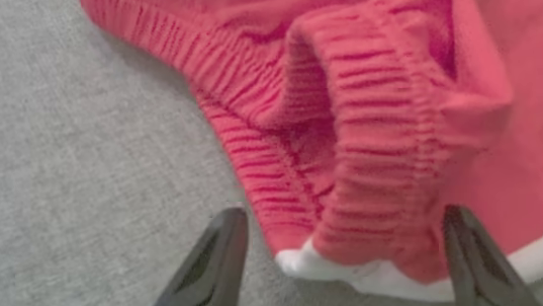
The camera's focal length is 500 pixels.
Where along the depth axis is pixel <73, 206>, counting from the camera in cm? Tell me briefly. Looks like 13.2 cm.
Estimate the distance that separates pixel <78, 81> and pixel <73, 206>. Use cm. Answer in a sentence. It comes to 5.0 cm.
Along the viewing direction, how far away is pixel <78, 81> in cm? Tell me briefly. 16.6 cm, roughly.
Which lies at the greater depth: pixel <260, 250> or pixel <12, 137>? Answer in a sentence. Pixel <12, 137> sits farther back.
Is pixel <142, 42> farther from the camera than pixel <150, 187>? yes
